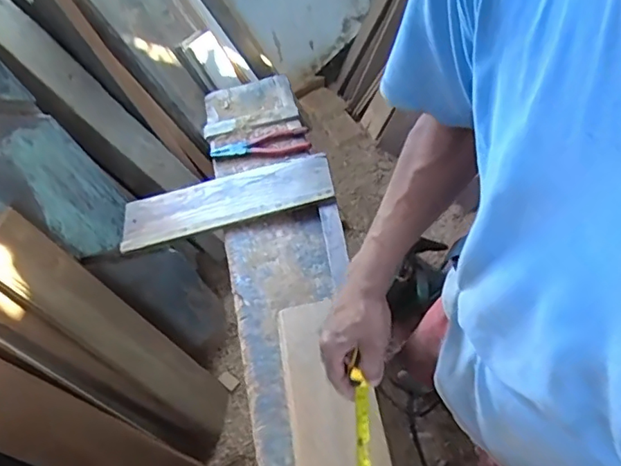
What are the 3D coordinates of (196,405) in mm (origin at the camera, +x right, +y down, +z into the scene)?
(-256, 389, 1232)

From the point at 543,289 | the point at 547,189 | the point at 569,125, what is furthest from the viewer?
the point at 543,289

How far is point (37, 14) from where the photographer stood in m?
1.111

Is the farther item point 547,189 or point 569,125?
point 547,189

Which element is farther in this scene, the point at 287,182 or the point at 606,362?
the point at 287,182

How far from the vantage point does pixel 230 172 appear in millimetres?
1070

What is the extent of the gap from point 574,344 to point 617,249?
98 millimetres

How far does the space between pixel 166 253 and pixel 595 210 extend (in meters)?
1.117

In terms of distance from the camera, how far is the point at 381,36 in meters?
1.891

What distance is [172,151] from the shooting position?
4.717 feet

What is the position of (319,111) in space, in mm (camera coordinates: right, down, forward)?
(33, -453, 2012)

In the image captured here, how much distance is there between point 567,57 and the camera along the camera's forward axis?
0.253 m

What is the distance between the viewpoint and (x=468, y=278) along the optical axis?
1.494 ft

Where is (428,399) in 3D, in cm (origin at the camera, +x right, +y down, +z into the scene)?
(30.3, 42.7, 139.0)

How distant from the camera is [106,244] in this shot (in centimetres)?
111.2

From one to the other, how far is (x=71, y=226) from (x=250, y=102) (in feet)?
1.500

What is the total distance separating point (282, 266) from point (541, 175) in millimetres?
659

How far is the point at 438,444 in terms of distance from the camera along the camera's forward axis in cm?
132.2

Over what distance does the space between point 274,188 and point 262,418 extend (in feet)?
1.376

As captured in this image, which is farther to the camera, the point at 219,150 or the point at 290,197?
the point at 219,150

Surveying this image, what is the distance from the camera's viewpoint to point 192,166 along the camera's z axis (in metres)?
1.461

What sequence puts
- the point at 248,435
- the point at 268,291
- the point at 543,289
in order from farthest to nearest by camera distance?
the point at 248,435, the point at 268,291, the point at 543,289

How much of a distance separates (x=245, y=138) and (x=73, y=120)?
37.5 centimetres
